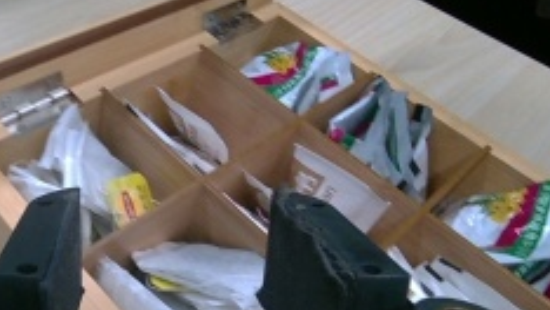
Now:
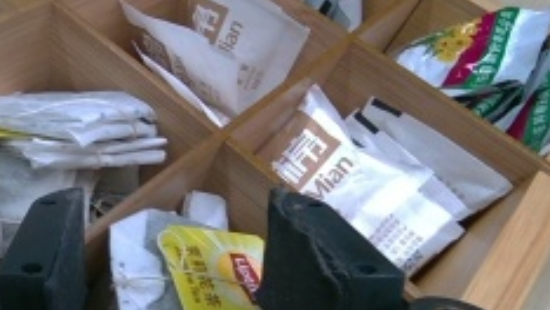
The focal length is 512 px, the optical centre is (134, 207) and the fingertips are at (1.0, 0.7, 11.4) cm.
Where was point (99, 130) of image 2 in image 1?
[245, 289]
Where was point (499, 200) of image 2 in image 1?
out of view
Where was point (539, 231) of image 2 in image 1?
out of view
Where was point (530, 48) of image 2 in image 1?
out of view
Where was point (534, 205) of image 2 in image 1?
out of view
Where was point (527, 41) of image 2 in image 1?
out of view
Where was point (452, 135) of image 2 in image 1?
[502, 291]
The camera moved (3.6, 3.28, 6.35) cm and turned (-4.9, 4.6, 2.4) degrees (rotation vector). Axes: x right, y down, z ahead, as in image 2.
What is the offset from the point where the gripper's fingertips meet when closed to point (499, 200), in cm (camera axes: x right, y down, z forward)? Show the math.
In image 1: out of view, so can't triangulate
Depth ≈ 15.7 cm
Right of the camera = (x - centre x) · depth / focal length = (499 - 134) · 15.7 / 512 = 11.2 cm
Down from the camera = (y - centre y) · depth / focal length = (200 - 207) · 15.7 / 512 = -0.2 cm
Offset = (right, down, depth) - fingertips = (11.2, -0.2, 15.7) - (1.0, 0.7, 11.4) = (10.2, -0.9, 4.3) cm
Between the fingers? no
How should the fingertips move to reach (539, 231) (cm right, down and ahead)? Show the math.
In image 1: out of view, so can't triangulate
Depth ≈ 13.4 cm
Right of the camera = (x - centre x) · depth / focal length = (539 - 134) · 13.4 / 512 = 10.6 cm
Down from the camera = (y - centre y) · depth / focal length = (231 - 207) · 13.4 / 512 = 0.6 cm
Offset = (right, down, depth) - fingertips = (10.6, 0.6, 13.4) - (1.0, 0.7, 11.4) = (9.6, -0.1, 2.0) cm
Between the fingers? no
